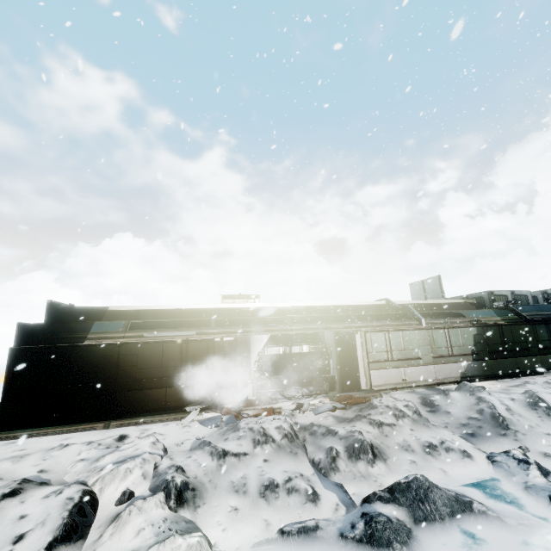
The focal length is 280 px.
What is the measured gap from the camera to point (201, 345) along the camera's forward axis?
11492 mm

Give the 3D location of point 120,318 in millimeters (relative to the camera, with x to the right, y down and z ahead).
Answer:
(-7336, 2023, 13078)

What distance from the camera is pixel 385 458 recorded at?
7.45 meters

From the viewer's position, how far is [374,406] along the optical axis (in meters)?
9.66

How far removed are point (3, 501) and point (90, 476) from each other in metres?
1.44

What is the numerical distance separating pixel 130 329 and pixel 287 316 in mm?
10180

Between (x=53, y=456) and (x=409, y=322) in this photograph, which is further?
(x=409, y=322)

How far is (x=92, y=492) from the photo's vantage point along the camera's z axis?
5664 mm

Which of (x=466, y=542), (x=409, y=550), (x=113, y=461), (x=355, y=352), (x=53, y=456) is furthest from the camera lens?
(x=355, y=352)

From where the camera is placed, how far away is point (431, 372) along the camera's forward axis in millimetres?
13758

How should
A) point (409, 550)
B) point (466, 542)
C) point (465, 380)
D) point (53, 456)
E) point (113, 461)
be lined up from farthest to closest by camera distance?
point (465, 380) → point (53, 456) → point (113, 461) → point (466, 542) → point (409, 550)

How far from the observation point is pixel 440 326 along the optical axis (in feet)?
47.5

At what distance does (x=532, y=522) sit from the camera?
538 centimetres

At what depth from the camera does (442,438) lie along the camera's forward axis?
8.33 m

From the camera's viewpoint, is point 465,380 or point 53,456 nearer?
point 53,456

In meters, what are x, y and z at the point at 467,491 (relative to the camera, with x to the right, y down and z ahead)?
(4.58, 5.13, 6.55)

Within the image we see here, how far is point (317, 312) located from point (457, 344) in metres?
7.46

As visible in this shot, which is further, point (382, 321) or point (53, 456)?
point (382, 321)

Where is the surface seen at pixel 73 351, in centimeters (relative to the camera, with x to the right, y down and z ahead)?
(-761, 287, 1038)

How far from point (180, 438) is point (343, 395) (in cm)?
661

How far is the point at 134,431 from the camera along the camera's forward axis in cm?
907

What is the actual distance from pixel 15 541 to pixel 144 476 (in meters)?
2.08

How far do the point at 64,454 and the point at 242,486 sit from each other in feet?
16.6
